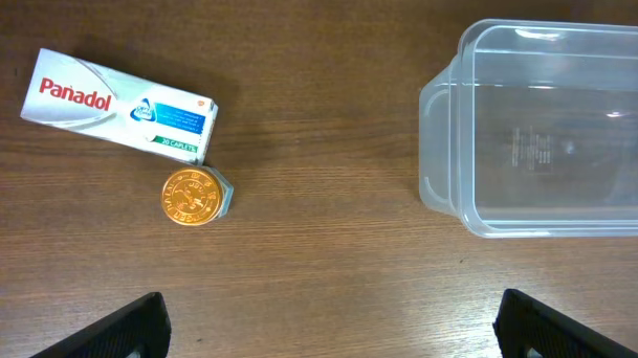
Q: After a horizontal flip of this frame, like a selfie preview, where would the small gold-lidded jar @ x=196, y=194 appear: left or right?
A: right
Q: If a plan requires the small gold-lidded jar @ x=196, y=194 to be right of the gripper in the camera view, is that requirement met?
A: no
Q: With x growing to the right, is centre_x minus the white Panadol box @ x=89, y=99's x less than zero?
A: no
